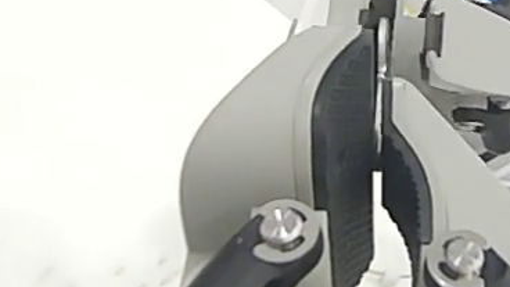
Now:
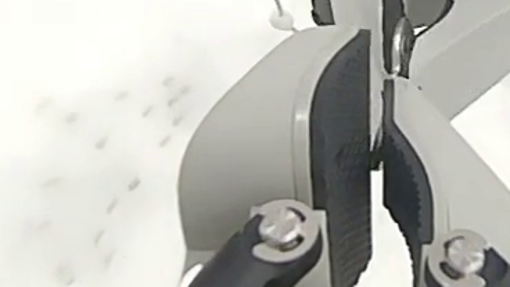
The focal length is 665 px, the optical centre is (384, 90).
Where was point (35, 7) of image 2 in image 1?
[49, 178]
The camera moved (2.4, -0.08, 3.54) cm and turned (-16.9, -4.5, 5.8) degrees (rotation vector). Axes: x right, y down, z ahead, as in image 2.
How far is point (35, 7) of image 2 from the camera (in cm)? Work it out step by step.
In image 1: (49, 178)
Lens distortion: too large to triangulate
Depth ≈ 32.5 cm
